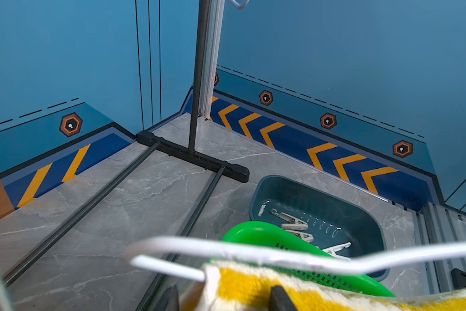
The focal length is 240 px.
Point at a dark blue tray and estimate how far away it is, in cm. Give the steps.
Pixel: (341, 223)
Edges: (313, 235), (330, 195)
Size in pixels = √((330 - 313)² + (235 - 195)²) = 43 px
Physical size ≈ 8.8 cm
Depth = focal length × physical size / size in pixels = 240 × 8.8 / 43 = 49.1 cm
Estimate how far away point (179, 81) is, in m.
0.74
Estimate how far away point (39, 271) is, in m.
0.36
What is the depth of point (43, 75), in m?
0.40
